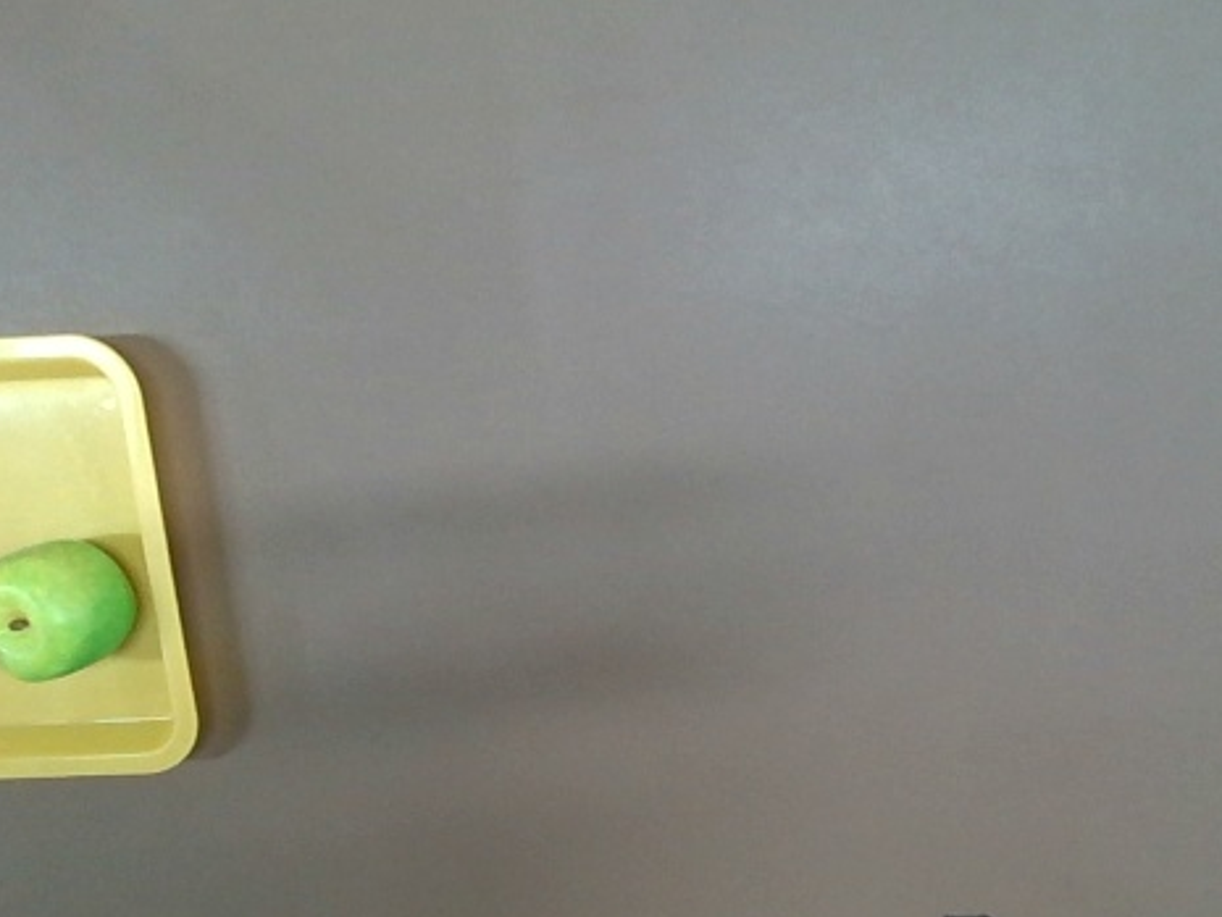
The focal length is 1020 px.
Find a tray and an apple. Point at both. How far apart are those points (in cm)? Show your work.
Tray: at (158, 723), depth ~ 62.9 cm
Apple: at (48, 613), depth ~ 54.8 cm
Gap in the image plane ~ 7.4 cm
Depth gap = 62.9 - 54.8 = 8.1 cm
Distance = sqrt(gap in the image plane**2 + depth gap**2) = sqrt(7.4**2 + 8.1**2) = 11.0 cm
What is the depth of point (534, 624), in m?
0.616
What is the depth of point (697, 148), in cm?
55.0
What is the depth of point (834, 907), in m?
0.653
